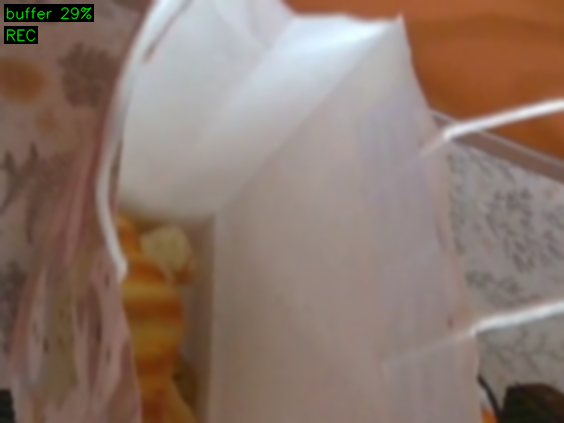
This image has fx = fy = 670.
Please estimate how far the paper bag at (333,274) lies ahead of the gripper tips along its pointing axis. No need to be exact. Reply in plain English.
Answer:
Close to 20 cm.
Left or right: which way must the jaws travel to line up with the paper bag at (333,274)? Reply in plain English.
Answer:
Pretty sure it's right.
